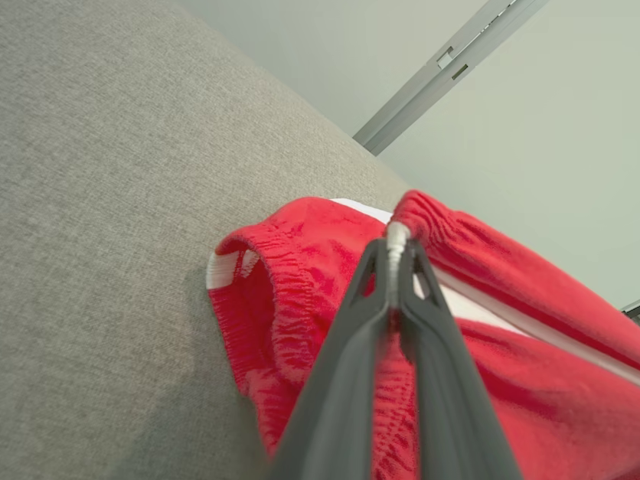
Operator: I need to know: is the gathered waistband at (285,305) nearer the camera than the point at (390,148) is?
Robot: yes
Operator: How much more depth does the point at (403,174) have than the point at (283,331)? Round it.
Robot: Something like 66 cm.
Operator: Does the point at (287,253) fall at a range of less than 30 cm from the camera?
Robot: yes
Operator: For this image, determine the depth of the point at (33,161). Round it.
Robot: Roughly 17 cm.
Operator: So which is further, the point at (262,209) or the point at (128,165)?
Robot: the point at (262,209)
Operator: From the point at (283,331), how far is the gathered waistband at (285,305)? Round it.
Robot: Straight line: 1 cm.
